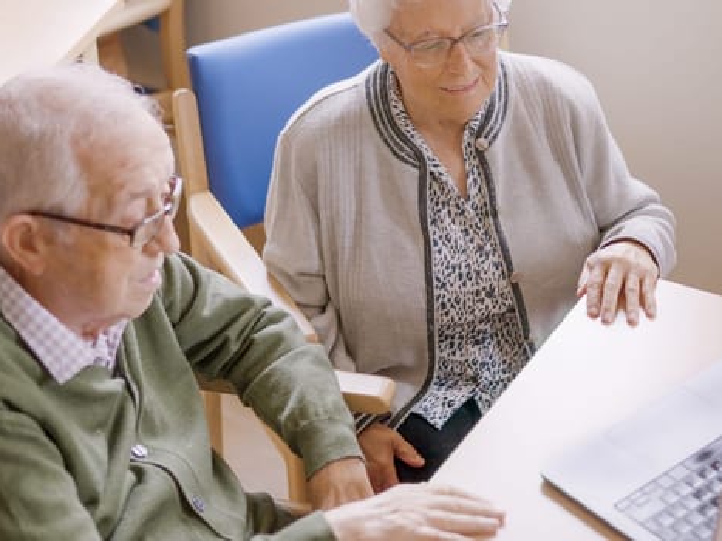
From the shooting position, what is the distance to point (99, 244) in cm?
111

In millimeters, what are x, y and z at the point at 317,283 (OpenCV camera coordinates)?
(-67, 20, 1666)

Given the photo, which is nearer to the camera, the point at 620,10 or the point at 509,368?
the point at 509,368

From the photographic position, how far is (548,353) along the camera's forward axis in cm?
137

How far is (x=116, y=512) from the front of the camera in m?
1.20

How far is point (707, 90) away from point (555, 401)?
1.26 metres

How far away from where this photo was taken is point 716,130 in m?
2.32

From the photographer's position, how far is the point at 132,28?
3.14m

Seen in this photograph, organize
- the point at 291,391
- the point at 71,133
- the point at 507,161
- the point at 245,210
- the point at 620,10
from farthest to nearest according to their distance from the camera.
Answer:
the point at 620,10 → the point at 245,210 → the point at 507,161 → the point at 291,391 → the point at 71,133

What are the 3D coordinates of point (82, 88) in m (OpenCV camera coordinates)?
(-0.28, -0.18, 1.10)

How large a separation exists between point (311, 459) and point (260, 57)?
32.9 inches

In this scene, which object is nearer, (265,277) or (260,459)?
(265,277)

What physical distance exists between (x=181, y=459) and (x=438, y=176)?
0.59 m

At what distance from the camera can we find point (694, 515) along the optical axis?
1.08 m

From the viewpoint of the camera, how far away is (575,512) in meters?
1.12

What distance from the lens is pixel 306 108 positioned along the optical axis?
166 centimetres

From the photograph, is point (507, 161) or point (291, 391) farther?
point (507, 161)

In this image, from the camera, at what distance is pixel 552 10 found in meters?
2.41

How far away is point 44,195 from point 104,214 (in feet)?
0.21

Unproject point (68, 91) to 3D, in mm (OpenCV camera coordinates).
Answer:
(-291, -178, 1082)

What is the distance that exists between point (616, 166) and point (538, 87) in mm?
181

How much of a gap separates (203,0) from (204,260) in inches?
44.2

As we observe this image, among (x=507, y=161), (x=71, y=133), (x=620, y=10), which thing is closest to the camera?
(x=71, y=133)
